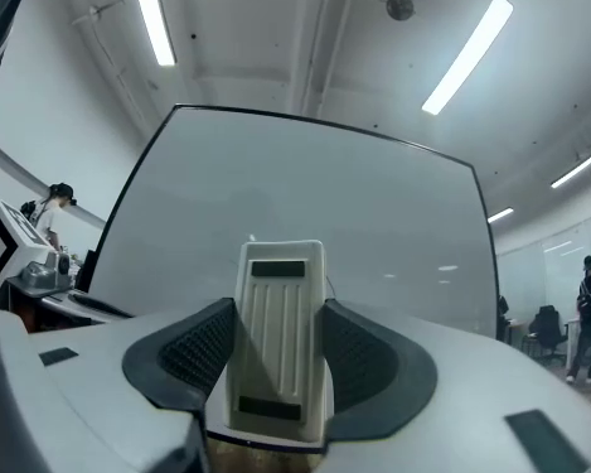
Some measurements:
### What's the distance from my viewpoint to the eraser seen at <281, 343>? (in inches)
4.1in

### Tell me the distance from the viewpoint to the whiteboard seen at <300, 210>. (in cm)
47.7cm

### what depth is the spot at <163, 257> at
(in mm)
404mm

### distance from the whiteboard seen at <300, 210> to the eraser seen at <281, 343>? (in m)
0.394m

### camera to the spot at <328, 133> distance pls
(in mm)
562mm

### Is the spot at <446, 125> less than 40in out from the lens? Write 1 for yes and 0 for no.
0

